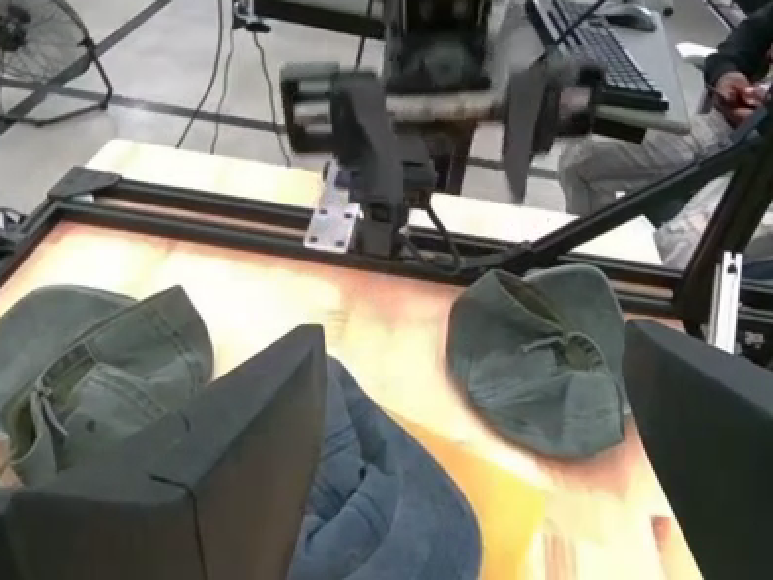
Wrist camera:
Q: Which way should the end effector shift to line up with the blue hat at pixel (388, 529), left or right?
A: Left
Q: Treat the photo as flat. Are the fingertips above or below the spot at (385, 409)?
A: Above
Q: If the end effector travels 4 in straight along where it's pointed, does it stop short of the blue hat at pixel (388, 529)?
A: Yes
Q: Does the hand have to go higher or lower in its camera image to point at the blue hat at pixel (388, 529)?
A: Down
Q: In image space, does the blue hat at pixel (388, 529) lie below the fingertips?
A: Yes
